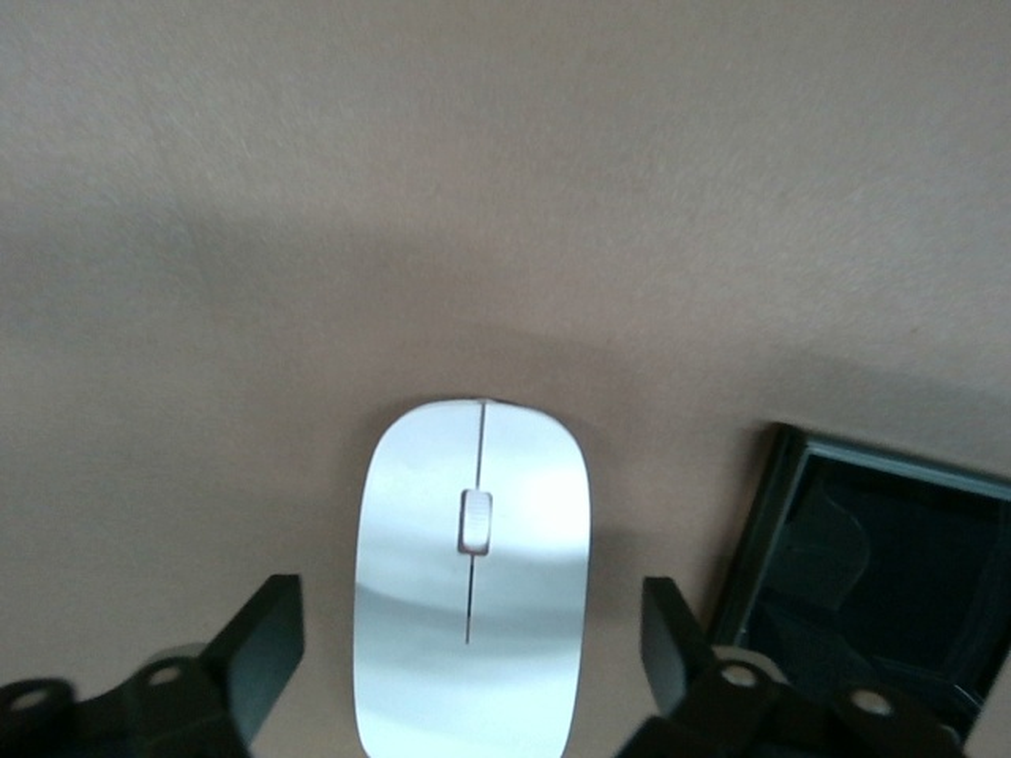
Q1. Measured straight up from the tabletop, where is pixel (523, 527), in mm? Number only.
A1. 21

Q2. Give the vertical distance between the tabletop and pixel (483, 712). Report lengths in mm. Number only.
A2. 22

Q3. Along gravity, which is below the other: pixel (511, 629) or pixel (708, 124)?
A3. pixel (708, 124)

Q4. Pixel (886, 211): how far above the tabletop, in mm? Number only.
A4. 0

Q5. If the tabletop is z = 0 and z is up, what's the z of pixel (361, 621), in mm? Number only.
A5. 20

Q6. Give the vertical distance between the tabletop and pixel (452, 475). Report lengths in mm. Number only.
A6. 18

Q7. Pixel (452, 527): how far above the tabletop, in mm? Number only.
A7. 21

